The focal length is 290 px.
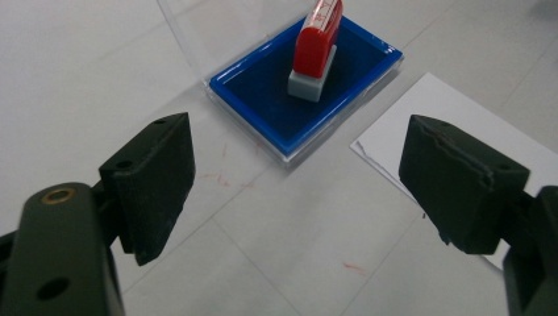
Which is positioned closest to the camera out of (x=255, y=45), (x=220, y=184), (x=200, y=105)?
(x=220, y=184)

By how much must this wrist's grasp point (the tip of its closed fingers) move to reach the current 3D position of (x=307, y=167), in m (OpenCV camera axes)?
(0.015, 0.011, 0.088)

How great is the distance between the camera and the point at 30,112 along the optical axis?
0.209 meters

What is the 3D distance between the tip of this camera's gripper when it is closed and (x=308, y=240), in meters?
0.087

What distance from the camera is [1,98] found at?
214 millimetres

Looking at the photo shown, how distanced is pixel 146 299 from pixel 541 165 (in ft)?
0.894

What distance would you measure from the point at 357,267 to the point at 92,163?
0.606 feet

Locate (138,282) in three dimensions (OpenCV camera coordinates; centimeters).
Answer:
(-8.0, 7.0, 16.1)

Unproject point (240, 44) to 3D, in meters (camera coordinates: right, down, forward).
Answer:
(-0.034, -0.099, 0.248)

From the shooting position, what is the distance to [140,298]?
0.517 ft

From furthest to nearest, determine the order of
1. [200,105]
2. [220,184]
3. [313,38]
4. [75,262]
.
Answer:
[200,105] → [220,184] → [313,38] → [75,262]

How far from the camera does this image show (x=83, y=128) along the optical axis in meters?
0.205

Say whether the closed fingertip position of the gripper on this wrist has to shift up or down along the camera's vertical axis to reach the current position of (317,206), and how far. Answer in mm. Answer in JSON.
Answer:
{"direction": "down", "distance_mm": 35}

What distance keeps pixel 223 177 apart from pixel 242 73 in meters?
0.080

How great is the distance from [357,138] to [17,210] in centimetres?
22.7

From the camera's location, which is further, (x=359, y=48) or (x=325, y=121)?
(x=359, y=48)

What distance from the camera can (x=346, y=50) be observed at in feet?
0.752

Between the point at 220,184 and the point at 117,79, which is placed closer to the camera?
the point at 220,184

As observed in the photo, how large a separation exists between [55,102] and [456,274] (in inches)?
11.76

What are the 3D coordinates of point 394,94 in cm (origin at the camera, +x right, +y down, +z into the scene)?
(9.2, -5.1, 22.8)

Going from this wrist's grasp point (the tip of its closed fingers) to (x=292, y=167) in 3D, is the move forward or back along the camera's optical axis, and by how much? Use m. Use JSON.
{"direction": "forward", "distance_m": 0.088}

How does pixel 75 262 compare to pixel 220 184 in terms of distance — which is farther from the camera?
pixel 220 184

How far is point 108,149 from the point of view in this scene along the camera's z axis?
0.198 meters

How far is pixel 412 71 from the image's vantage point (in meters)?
0.239

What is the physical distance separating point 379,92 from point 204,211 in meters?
0.161

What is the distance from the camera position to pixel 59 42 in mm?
242

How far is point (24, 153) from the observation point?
0.637 feet
